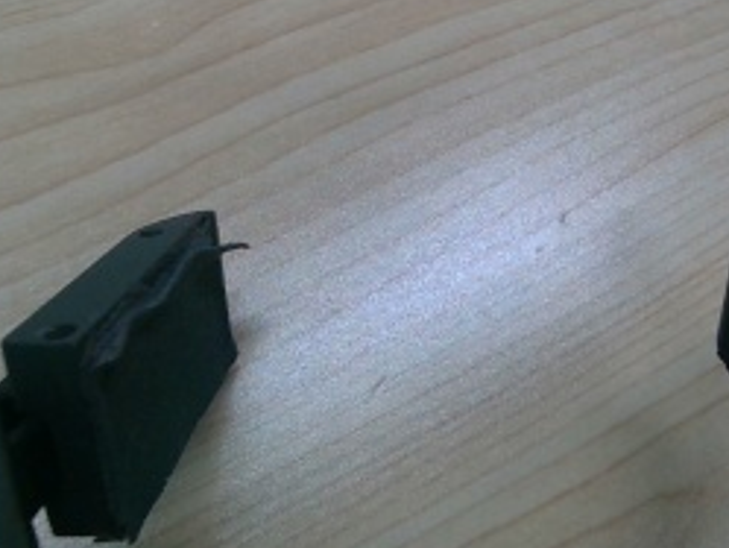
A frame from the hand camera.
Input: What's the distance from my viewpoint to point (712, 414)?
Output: That's 11.0cm.
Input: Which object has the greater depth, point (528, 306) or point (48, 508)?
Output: I think point (528, 306).
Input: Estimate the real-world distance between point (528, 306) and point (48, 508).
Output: About 8.0cm, straight-line.
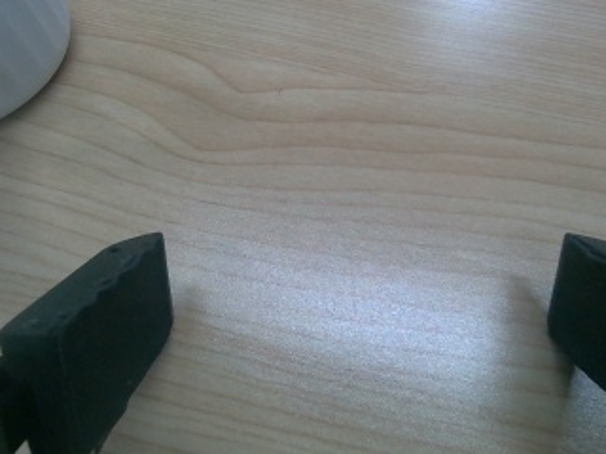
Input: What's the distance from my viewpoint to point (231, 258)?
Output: That's 10.9cm.
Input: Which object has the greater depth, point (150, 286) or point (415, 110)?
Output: I think point (415, 110).
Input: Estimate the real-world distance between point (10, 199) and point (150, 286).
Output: About 7.0cm, straight-line.
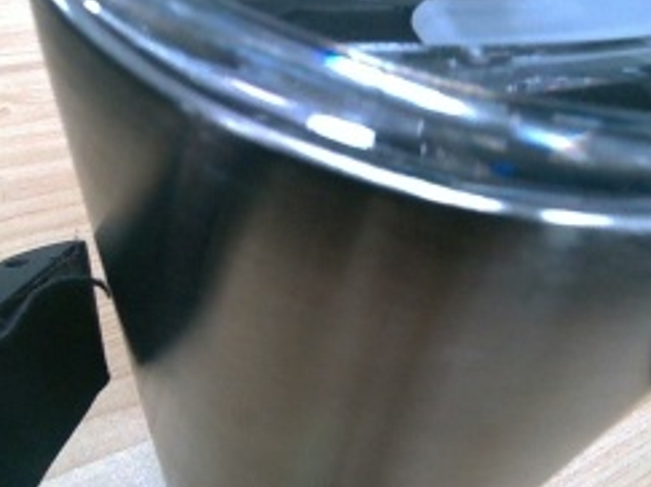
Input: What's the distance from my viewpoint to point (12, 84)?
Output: That's 29.6cm.
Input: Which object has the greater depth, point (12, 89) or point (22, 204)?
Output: I think point (12, 89).
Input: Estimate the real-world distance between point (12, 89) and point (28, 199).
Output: About 8.0cm, straight-line.
